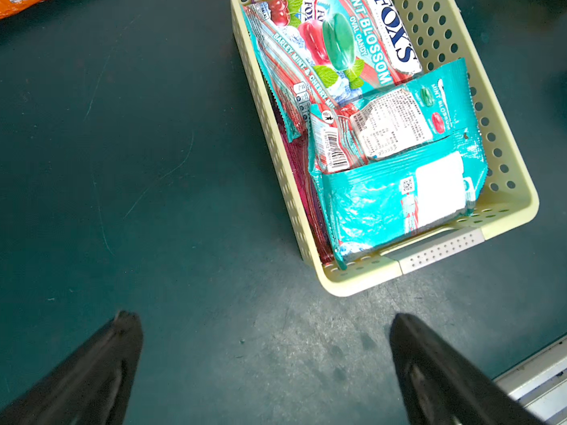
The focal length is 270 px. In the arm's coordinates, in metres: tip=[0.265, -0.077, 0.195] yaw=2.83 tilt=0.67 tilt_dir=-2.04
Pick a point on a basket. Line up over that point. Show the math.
Basket: at (511, 202)
Where the gripper would land: (244, 266)
Error right in the image ≈ 0.242 m
Error up in the image ≈ 0.056 m
Image right, in the arm's axes = (cos(yaw), sin(yaw)) = (cos(2.83), sin(2.83)) = (-0.952, 0.307)
Image up, in the arm's axes = (-sin(yaw), cos(yaw)) = (-0.307, -0.952)
Move = error right · image right + error up · image up = 0.242 · (-0.952, 0.307) + 0.056 · (-0.307, -0.952) = (-0.248, 0.021) m
Goal = tip + move = (0.265, -0.077) + (-0.248, 0.021) = (0.017, -0.056) m
Distance to move = √((-0.248)² + 0.021²) = 0.249 m
Lined up to begin with (within 0.02 m)? 0.249 ≥ 0.02, so no
